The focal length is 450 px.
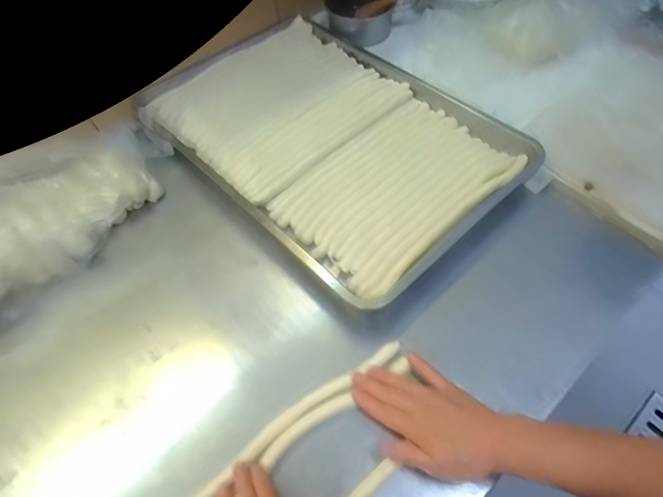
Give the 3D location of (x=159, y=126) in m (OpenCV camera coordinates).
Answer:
(-0.270, -0.192, 0.726)

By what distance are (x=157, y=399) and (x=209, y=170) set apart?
319 mm

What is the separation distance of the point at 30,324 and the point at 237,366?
10.96 inches

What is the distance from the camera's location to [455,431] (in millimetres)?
428

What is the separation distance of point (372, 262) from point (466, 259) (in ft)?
0.408

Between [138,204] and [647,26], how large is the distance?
92.1 cm

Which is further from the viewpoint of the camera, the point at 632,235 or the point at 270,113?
the point at 270,113

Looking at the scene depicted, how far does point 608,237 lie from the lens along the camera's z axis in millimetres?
633

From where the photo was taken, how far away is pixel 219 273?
62.2cm

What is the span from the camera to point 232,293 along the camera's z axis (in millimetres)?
603

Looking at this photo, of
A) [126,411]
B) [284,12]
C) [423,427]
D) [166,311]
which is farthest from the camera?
[284,12]

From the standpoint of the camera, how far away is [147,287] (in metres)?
0.613

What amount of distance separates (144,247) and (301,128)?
30.5 cm

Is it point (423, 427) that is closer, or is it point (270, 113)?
point (423, 427)

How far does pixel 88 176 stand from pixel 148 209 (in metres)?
0.093

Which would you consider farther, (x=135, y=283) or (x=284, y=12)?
(x=284, y=12)

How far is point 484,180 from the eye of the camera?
2.104 ft

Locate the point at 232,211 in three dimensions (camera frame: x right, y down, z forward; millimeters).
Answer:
(-147, -54, 680)

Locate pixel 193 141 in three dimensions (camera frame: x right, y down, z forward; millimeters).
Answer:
(-222, -172, 740)

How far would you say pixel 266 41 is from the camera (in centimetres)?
89.0

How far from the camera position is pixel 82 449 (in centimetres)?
48.9

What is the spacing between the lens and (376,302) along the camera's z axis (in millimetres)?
564

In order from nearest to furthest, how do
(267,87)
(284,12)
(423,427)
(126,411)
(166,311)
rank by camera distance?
(423,427)
(126,411)
(166,311)
(267,87)
(284,12)
